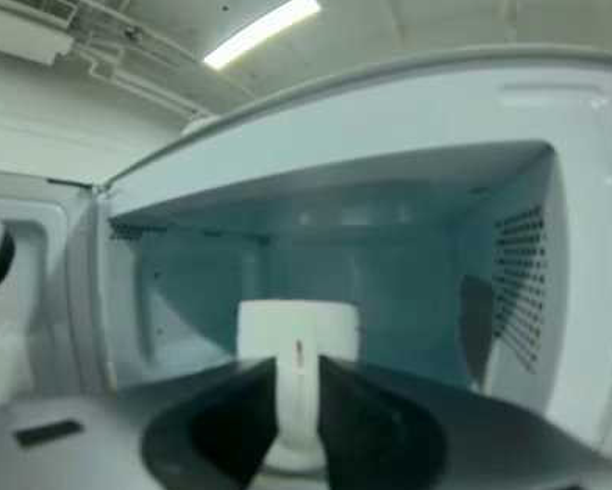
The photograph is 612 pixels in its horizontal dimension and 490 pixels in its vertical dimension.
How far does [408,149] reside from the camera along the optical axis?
0.223 feet

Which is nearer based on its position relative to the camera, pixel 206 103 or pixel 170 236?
pixel 170 236

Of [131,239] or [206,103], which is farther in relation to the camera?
[206,103]

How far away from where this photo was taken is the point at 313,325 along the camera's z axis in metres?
0.11

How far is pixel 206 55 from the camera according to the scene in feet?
5.92

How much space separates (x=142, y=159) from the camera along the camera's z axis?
13.3cm

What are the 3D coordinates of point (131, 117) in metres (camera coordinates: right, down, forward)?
(-2.265, -1.676, 2.420)

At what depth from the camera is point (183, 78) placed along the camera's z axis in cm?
263.0

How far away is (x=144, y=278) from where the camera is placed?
205 millimetres

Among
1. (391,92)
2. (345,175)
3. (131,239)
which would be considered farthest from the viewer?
(131,239)

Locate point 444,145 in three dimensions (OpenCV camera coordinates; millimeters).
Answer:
(42, -30, 63)

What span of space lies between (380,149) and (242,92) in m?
4.38

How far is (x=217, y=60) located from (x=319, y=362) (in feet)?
8.96

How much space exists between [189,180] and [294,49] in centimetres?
378.9

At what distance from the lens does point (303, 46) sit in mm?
2685

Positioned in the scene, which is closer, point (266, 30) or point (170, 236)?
point (170, 236)

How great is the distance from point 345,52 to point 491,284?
3868 millimetres

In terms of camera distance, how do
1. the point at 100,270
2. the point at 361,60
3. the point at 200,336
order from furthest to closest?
the point at 361,60 > the point at 200,336 > the point at 100,270

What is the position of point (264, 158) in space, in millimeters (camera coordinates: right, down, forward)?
(-17, -35, 91)

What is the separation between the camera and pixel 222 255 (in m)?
0.31

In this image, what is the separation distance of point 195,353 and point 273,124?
276 mm

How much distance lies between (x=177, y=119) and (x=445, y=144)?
3.98 m

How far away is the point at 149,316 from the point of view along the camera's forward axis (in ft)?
0.69
